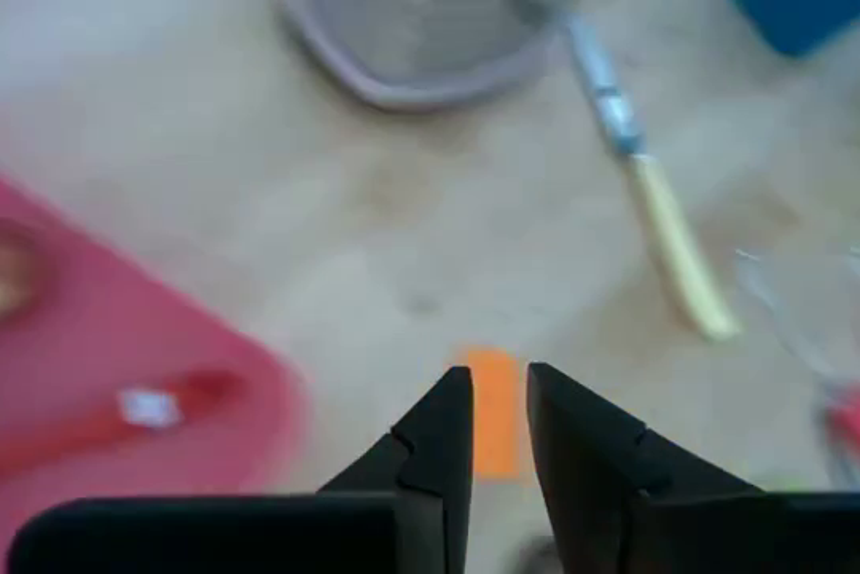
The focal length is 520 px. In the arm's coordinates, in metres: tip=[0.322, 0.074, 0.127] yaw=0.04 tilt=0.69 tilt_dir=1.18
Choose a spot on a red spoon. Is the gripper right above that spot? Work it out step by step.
Red spoon: pixel (109, 429)
Going straight down, the gripper lands at: (371, 410)
Offset right in the picture ~ -0.104 m
Offset up in the picture ~ -0.010 m
Picture right, in the arm's axes = (cos(yaw), sin(yaw)) = (cos(0.04), sin(0.04)) = (0.999, 0.040)
Picture up, in the arm's axes = (-sin(yaw), cos(yaw)) = (-0.040, 0.999)
Move = offset right * picture right + offset up * picture up = -0.104 * (0.999, 0.040) + (-0.010) * (-0.040, 0.999) = (-0.103, -0.014) m
New position = tip + move = (0.322, 0.074) + (-0.103, -0.014) = (0.219, 0.060) m
Length of the move = sqrt((-0.103)**2 + (-0.014)**2) = 0.104 m
Lined up (within 0.02 m)? 0.104 >= 0.02, so no
